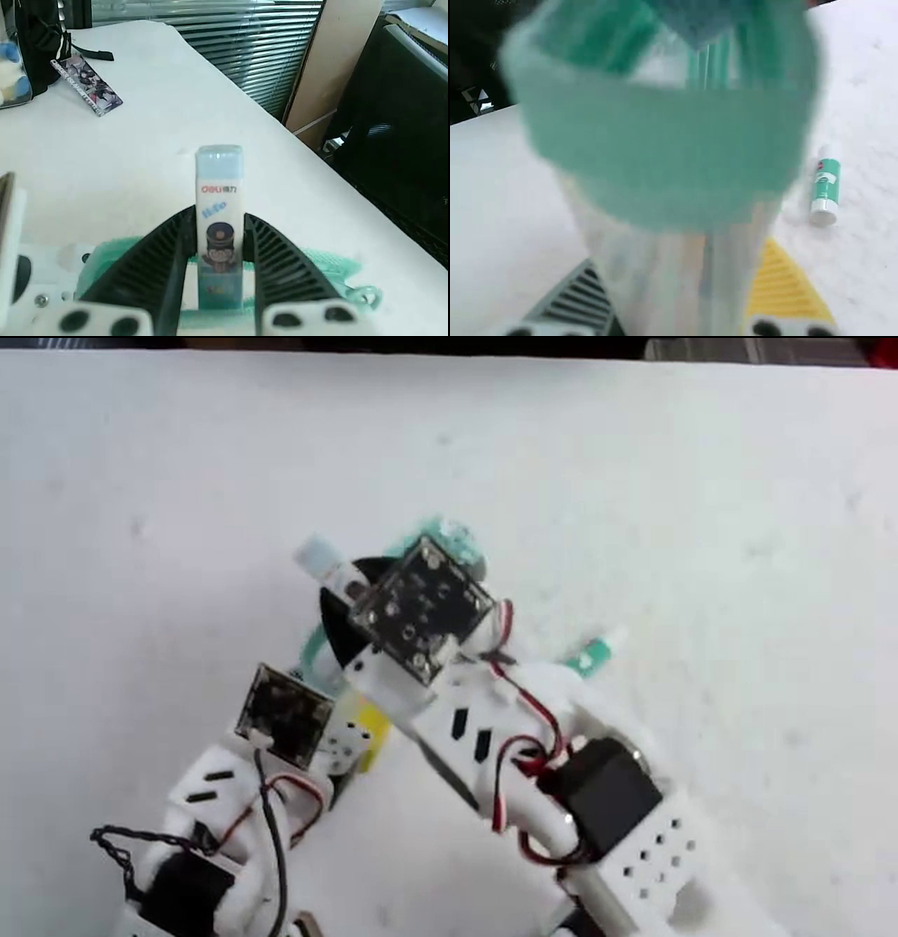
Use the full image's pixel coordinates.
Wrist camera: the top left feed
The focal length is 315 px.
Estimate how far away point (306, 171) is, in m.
0.49
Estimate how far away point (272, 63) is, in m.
1.06
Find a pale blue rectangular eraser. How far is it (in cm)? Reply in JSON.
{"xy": [220, 168], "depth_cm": 10.9}
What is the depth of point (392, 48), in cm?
46.0
